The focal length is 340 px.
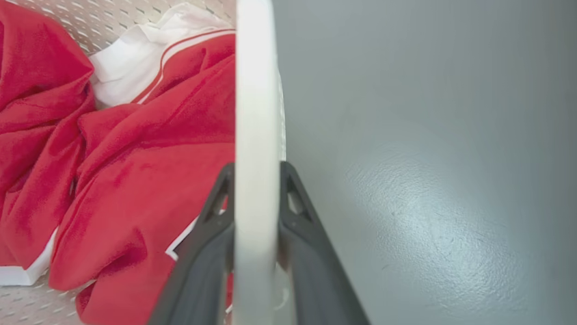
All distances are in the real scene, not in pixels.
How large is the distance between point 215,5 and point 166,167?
9.1 cm

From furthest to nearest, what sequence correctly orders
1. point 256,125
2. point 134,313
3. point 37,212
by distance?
1. point 37,212
2. point 134,313
3. point 256,125

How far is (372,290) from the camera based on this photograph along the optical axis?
227 mm

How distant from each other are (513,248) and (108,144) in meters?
0.245

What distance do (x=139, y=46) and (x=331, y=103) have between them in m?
0.135

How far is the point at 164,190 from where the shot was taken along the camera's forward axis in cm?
16.8

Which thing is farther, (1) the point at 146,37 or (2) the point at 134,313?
(1) the point at 146,37

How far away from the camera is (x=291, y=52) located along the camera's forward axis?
9.19 inches

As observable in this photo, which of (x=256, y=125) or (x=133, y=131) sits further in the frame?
(x=133, y=131)

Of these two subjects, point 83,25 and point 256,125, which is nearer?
point 256,125

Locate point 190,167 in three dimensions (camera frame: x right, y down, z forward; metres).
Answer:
(-0.052, 0.003, 0.173)

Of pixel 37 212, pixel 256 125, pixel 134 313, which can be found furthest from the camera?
pixel 37 212

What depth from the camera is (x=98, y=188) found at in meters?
0.189

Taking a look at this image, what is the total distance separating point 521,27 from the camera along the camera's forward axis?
0.212 metres

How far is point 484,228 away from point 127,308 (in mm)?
209

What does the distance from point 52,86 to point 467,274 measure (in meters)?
0.285

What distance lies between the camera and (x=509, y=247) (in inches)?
8.41

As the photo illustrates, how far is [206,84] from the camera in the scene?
17.5cm

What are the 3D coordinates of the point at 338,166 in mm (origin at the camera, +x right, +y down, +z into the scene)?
(32, 3, 229)

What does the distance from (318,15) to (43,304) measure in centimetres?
26.7

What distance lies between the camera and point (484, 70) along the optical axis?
0.706 ft

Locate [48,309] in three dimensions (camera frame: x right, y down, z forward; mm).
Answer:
(-153, 96, 199)

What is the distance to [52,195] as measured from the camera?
201 millimetres
